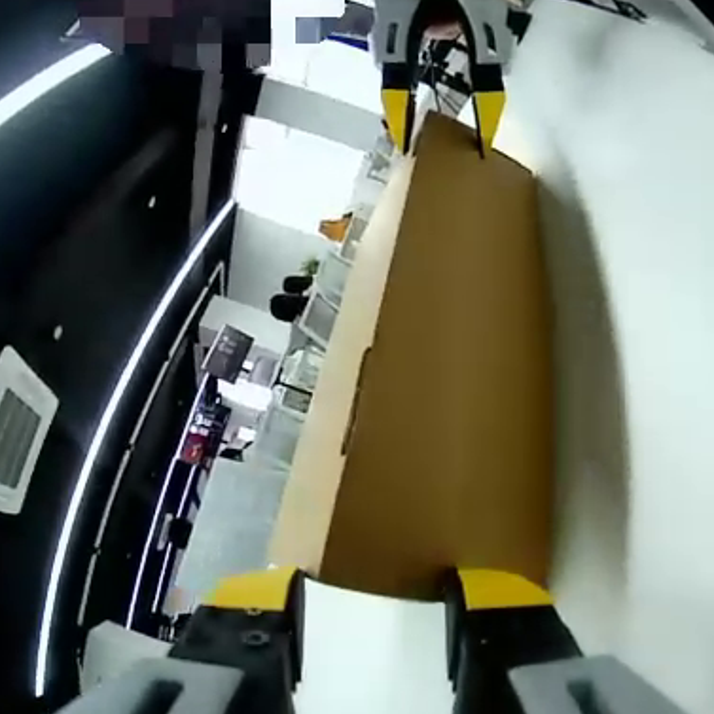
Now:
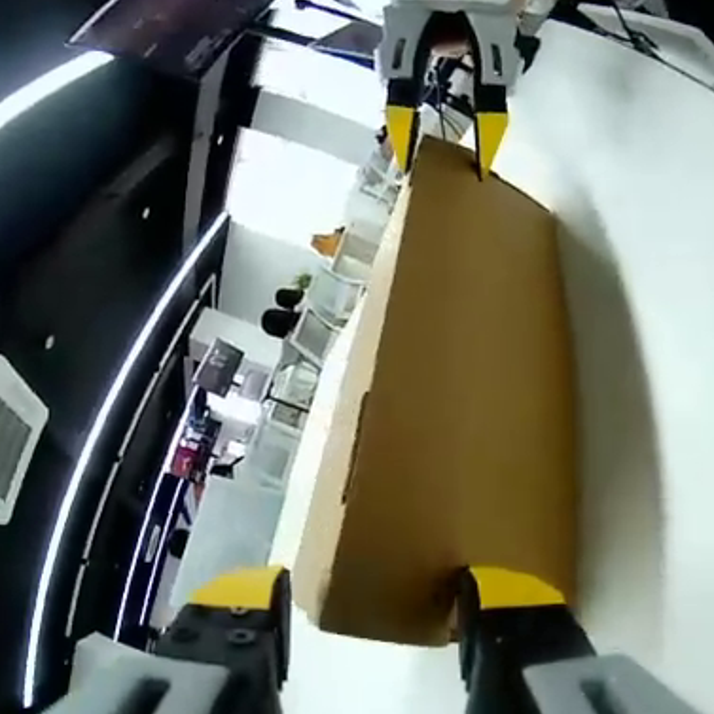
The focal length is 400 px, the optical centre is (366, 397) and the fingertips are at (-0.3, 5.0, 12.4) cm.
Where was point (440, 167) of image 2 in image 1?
[441, 145]
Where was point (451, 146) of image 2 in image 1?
[450, 122]
